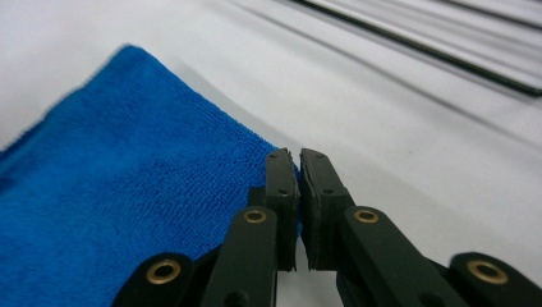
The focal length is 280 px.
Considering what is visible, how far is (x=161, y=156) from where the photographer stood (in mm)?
134

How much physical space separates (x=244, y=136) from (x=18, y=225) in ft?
0.360

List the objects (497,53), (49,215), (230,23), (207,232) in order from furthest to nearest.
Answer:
(230,23) → (497,53) → (49,215) → (207,232)

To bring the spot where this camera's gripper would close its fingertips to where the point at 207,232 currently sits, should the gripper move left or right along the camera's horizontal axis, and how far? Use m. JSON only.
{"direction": "left", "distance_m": 0.031}

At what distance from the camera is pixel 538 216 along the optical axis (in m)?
0.108

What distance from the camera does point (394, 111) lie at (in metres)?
0.144

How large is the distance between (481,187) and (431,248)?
1.40 inches

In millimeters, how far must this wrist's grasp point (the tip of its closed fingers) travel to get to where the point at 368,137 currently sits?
51

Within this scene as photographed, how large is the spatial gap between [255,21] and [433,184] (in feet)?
0.536

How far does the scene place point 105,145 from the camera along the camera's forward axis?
0.493 ft

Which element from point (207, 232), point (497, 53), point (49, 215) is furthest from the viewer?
point (497, 53)

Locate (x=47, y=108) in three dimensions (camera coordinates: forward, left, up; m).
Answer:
(0.205, 0.165, 0.033)

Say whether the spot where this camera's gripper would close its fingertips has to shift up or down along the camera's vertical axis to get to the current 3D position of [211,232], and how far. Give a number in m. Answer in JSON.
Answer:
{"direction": "down", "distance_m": 0.022}

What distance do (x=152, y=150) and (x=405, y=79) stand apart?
0.140 meters

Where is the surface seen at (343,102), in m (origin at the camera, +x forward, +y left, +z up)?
(0.153, -0.040, 0.028)

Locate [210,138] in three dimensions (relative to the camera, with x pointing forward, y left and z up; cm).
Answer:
(13.7, 3.0, 0.7)

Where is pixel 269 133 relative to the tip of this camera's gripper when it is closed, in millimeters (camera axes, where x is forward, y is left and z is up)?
(41, 10, 17)

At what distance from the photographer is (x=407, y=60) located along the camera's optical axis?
15.9 cm

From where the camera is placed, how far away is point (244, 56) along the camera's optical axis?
189mm

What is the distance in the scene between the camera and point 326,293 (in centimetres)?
10.9

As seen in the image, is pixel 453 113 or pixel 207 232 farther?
pixel 453 113

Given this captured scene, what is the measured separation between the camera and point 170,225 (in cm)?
10.5

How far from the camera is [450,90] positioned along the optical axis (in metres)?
0.144

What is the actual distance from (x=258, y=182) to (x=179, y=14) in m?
0.189

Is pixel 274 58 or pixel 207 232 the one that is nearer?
pixel 207 232

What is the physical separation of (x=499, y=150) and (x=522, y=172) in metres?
0.012
